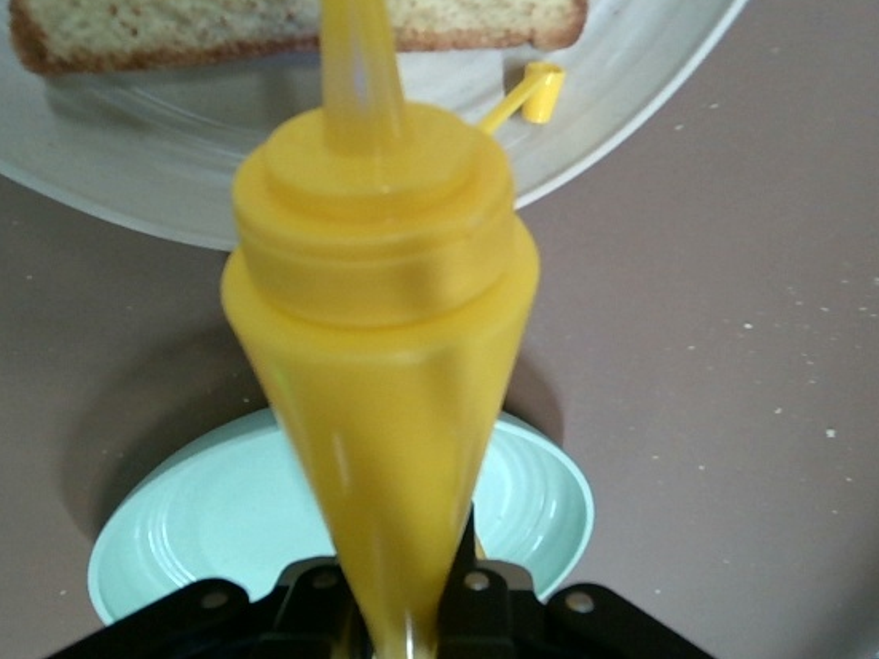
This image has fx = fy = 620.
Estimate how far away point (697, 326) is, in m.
0.244
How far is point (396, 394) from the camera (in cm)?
7.6
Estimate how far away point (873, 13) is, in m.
0.176
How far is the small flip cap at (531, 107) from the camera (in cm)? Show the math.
True span ≈ 1.2 cm
Endpoints: (511, 90), (548, 121)
Span in pixels = √((548 - 511)² + (121 - 90)²) = 48 px
Distance from the camera = focal length × true span / span in pixels = 620 × 1.2 / 48 = 15.5 cm
